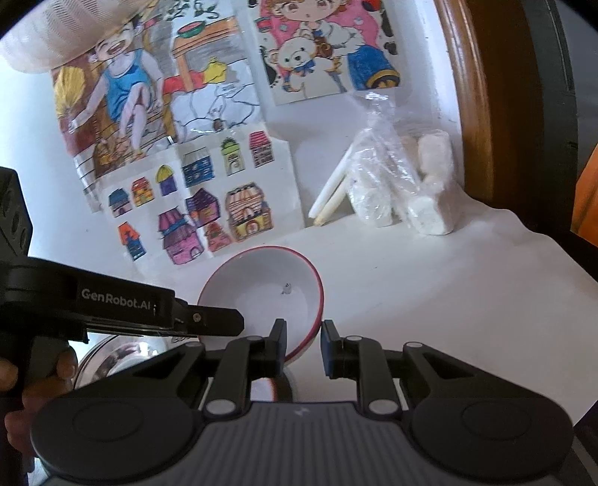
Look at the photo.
**Question:** Which is the far one, the spot at 376,392 or the spot at 418,73?
**Answer:** The spot at 418,73

**Question:** Is the spot at 404,363 nearer the camera than the spot at 400,88, or is it the reverse?
**Answer:** The spot at 404,363

**Question:** From the camera, how far is the spot at 345,36?
**Answer:** Approximately 0.377 meters

